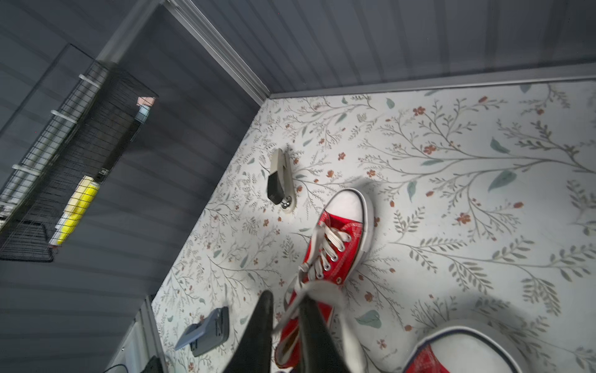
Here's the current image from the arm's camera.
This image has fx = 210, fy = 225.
Q: How much left-right adjustment before the fingers are lined up with the shoe @ 342,232 in centimeters? Write numbers in words.
A: Seven centimetres to the right
Q: How far does the hand have to reach forward to get level with the shoe @ 342,232 in centimeters? Write numbers in words.
A: Seventeen centimetres
